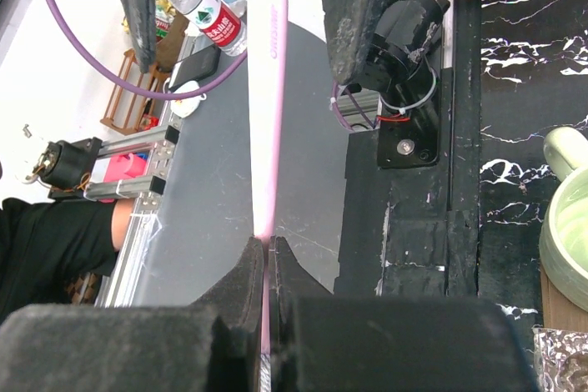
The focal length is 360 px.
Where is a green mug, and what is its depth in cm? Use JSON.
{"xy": [583, 233], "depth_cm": 27.5}
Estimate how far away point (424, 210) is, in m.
0.392
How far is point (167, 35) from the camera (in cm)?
215.7
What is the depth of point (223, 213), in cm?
57.2
